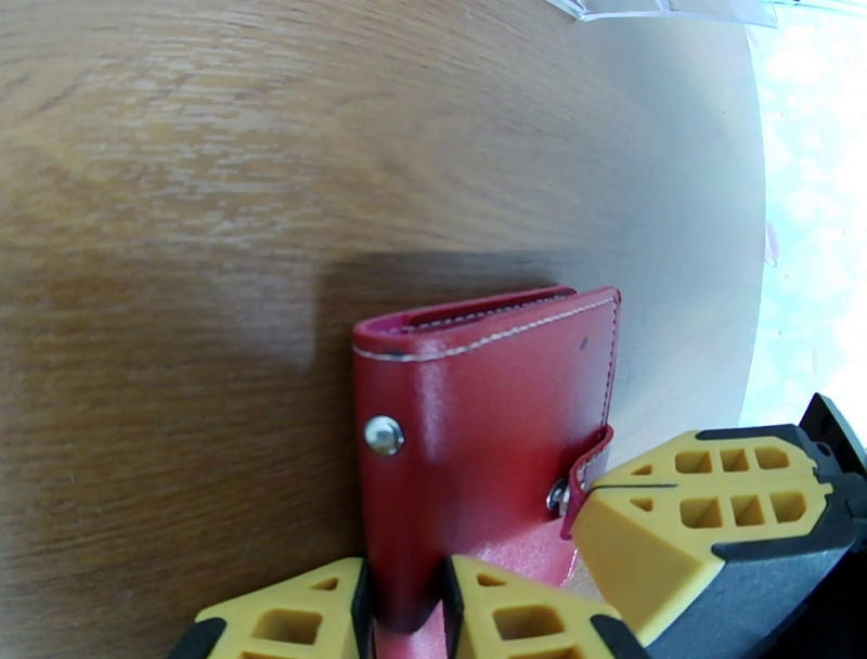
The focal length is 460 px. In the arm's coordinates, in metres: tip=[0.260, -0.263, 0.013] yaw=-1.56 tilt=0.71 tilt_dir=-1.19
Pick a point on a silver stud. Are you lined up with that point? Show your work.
Silver stud: pixel (383, 435)
Going straight down, the gripper lands at: (403, 548)
Offset right in the picture ~ -0.014 m
Offset up in the picture ~ 0.039 m
Picture right, in the arm's axes = (cos(yaw), sin(yaw)) = (cos(-1.56), sin(-1.56)) = (0.011, -1.000)
Picture up, in the arm's axes = (-sin(yaw), cos(yaw)) = (1.000, 0.011)
Move = offset right * picture right + offset up * picture up = -0.014 * (0.011, -1.000) + 0.039 * (1.000, 0.011) = (0.039, 0.014) m
Goal = tip + move = (0.260, -0.263) + (0.039, 0.014) = (0.299, -0.249) m
Length of the move = sqrt(0.039**2 + 0.014**2) = 0.041 m
Lined up (within 0.02 m)? 0.041 >= 0.02, so no
